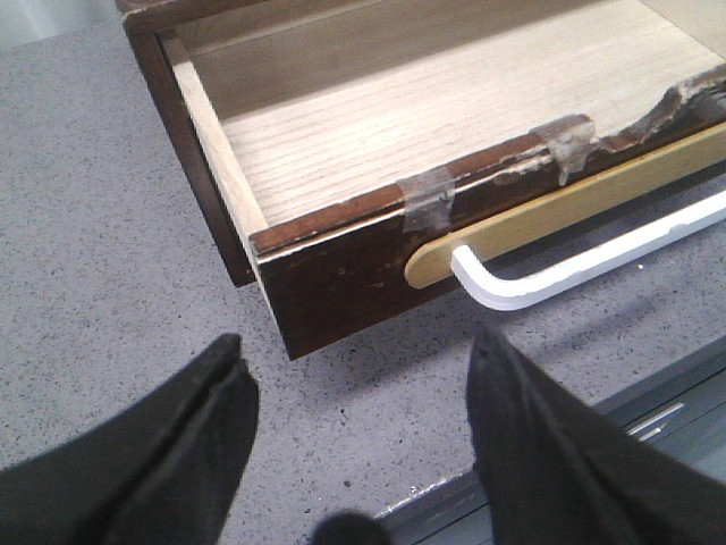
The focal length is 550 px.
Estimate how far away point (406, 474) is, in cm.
31.7
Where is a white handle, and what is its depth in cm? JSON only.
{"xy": [497, 294], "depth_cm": 21.1}
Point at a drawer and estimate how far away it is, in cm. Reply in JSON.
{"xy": [348, 133], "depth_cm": 32.3}
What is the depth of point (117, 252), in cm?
43.4
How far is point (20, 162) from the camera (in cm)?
51.0
